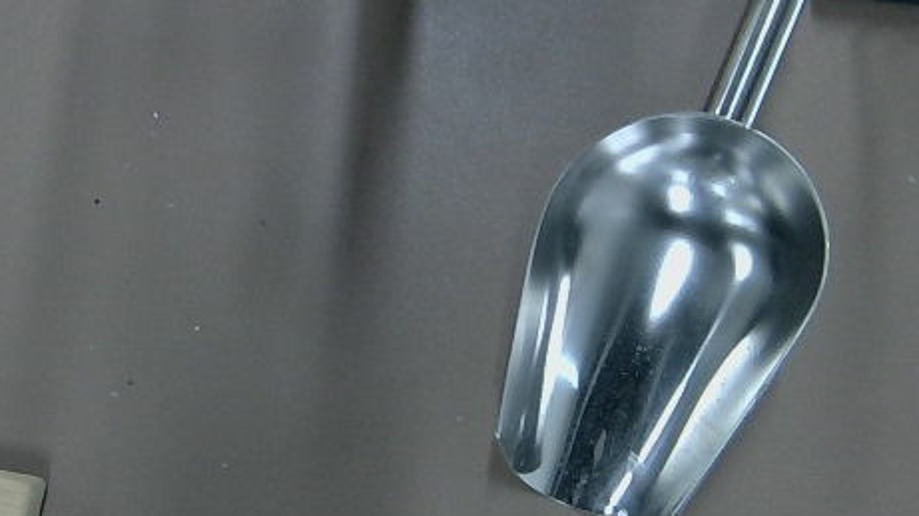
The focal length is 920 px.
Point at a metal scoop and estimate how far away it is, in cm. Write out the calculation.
Position in the image: (678, 252)
Edge pixels: (607, 137), (825, 267)
Size in the image = sqrt((825 - 607)^2 + (267 - 137)^2) = 254 px
Actual size ≈ 8.5 cm
Depth = focal length * actual size / size in the image = 920 * 8.5 / 254 = 30.8 cm
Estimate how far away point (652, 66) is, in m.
0.374
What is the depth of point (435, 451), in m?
0.354
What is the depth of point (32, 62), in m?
0.393
